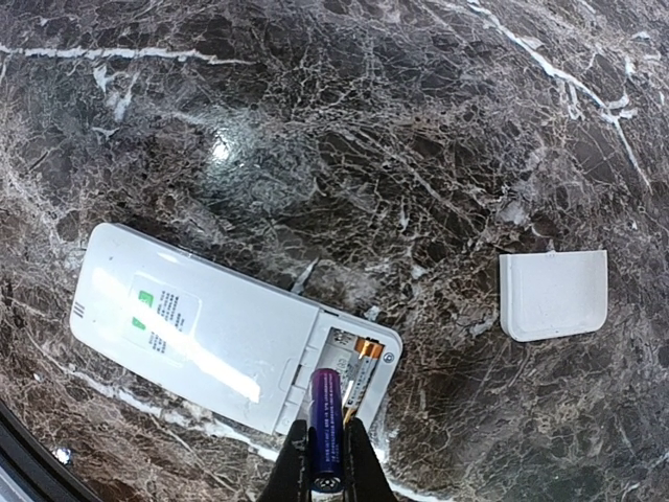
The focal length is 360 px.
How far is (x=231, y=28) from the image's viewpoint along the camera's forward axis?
0.492ft

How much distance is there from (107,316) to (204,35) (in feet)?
0.460

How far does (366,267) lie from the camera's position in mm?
143

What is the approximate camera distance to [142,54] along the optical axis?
15.2 centimetres

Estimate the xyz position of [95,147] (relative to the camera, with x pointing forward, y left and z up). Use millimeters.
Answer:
(150, 115, 52)

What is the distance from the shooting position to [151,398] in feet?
0.472

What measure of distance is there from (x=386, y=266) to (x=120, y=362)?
0.385 feet

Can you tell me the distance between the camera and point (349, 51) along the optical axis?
0.147 metres

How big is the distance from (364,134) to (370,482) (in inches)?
5.01

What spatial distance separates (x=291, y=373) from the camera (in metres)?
0.125

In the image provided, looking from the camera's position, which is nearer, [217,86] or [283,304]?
[283,304]

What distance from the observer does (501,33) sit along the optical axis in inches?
5.69

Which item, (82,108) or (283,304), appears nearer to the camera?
(283,304)

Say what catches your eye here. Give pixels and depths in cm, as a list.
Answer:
- purple battery [325, 413]: 9.5 cm
- detached cover [553, 296]: 13.3 cm
- seated battery [361, 366]: 12.8 cm

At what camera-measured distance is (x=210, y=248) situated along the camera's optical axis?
0.477 feet

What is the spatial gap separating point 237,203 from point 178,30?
103mm

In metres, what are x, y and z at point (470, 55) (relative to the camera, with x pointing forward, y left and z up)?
(0.145, -0.070, 0.094)
